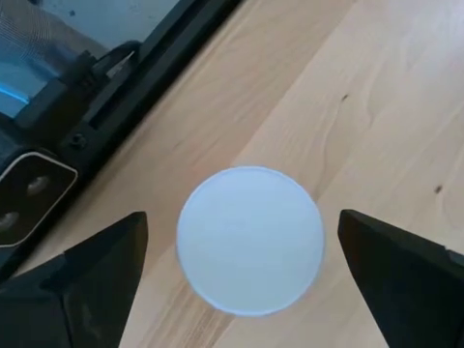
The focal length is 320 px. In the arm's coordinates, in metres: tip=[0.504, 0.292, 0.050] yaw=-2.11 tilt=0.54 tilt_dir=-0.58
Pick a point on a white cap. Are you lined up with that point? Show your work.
White cap: at (251, 238)
Where the gripper would land: (249, 225)
Offset right in the image: about -0.001 m
Offset up in the image: about -0.004 m
Image right, in the arm's axes = (cos(yaw), sin(yaw)) = (cos(-2.11), sin(-2.11)) = (-0.513, -0.858)
Image up, in the arm's axes = (-sin(yaw), cos(yaw)) = (0.858, -0.513)
Move = offset right * image right + offset up * image up = -0.001 * (-0.513, -0.858) + (-0.004) * (0.858, -0.513) = (-0.003, 0.003) m
Target = tip + move = (0.504, 0.292) + (-0.003, 0.003) = (0.501, 0.295) m
Length of the move = sqrt((-0.003)^2 + 0.003^2) = 0.004 m
Lined up (within 0.02 m)? 0.004 < 0.02, so yes
